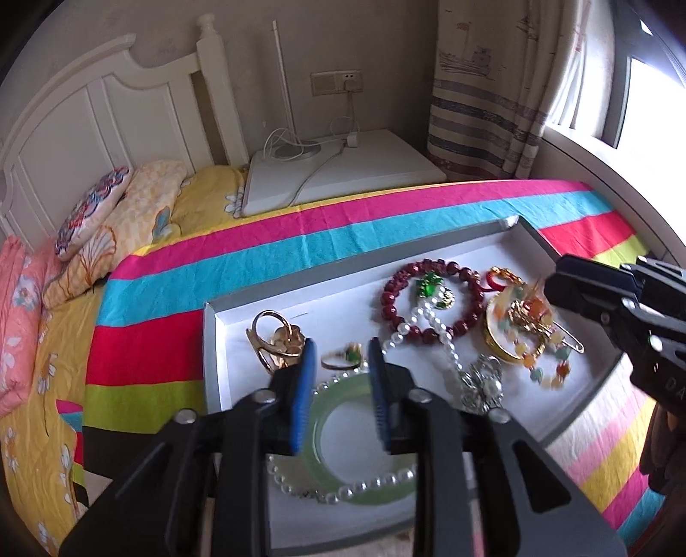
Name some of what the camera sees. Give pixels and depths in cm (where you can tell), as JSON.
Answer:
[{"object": "green stone", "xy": [343, 359], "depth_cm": 17.0}, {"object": "dark red bead bracelet", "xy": [391, 297]}, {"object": "silver brooch", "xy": [482, 386], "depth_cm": 13.6}, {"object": "gold scarf ring", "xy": [275, 339]}, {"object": "pearl strand", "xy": [433, 321]}, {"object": "shallow white box", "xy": [240, 317], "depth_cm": 18.6}]

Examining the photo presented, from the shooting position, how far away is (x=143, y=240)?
1.672 ft

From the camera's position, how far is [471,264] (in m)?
0.210

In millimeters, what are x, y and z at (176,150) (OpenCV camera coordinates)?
(-571, -454, 695)

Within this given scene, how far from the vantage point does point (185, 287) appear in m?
0.226

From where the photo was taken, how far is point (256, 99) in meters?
0.689

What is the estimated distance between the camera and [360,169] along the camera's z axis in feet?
2.118

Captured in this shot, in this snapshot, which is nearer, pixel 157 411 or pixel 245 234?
pixel 157 411

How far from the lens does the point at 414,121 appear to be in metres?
0.866

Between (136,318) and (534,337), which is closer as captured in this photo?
(534,337)

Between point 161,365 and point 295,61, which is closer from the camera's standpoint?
point 161,365

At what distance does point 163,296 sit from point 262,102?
78.1 cm

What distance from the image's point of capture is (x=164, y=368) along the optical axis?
0.562 feet

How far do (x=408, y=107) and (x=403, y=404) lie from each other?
104.5 cm

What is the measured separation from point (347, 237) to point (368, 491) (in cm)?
21.1

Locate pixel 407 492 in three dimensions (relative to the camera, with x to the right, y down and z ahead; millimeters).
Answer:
(33, 107, 99)

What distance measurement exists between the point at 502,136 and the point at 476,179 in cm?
16.2

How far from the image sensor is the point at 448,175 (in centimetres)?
68.4
